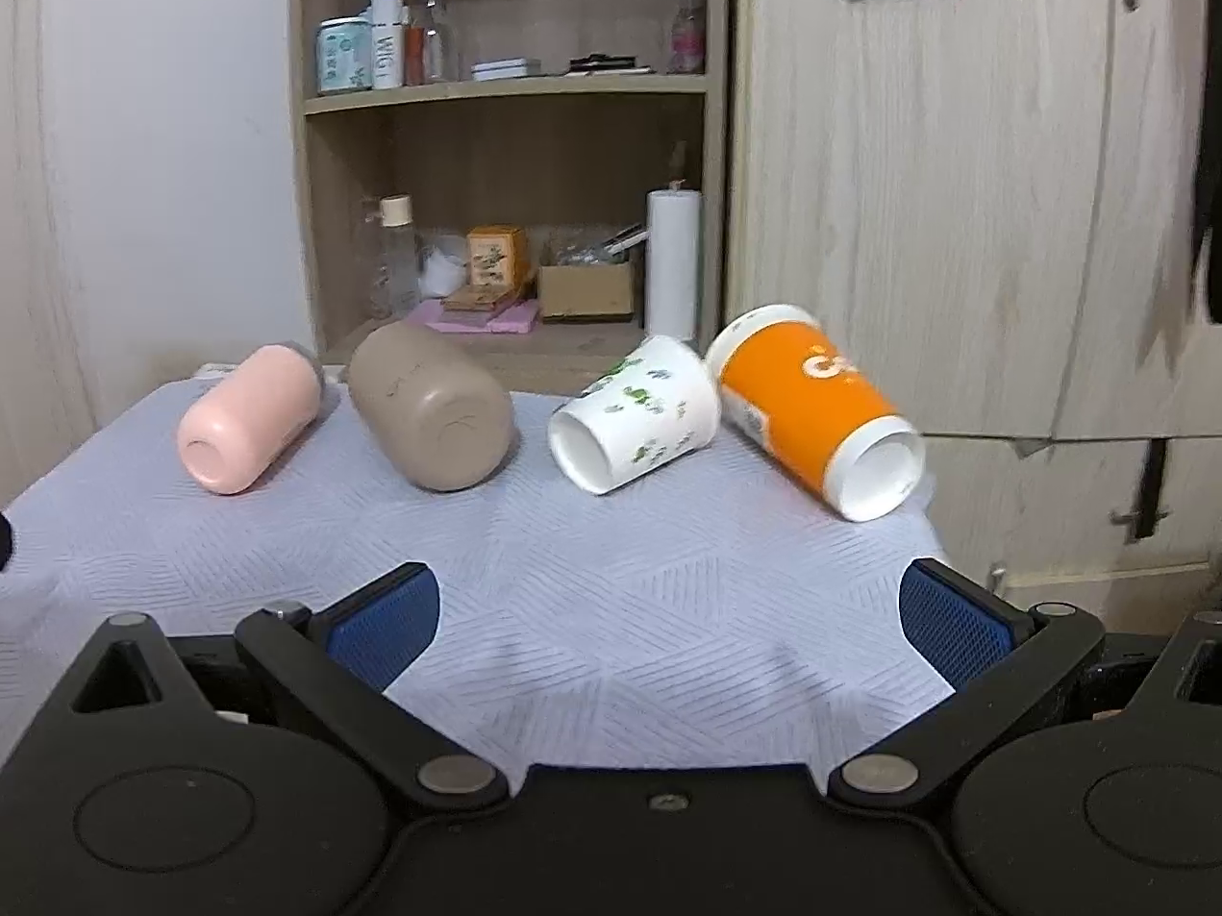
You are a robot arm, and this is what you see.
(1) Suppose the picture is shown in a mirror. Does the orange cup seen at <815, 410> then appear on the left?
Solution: yes
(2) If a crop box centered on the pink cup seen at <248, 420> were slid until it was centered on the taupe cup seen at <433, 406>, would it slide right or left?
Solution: right
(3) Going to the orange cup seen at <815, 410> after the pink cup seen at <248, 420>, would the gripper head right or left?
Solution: right
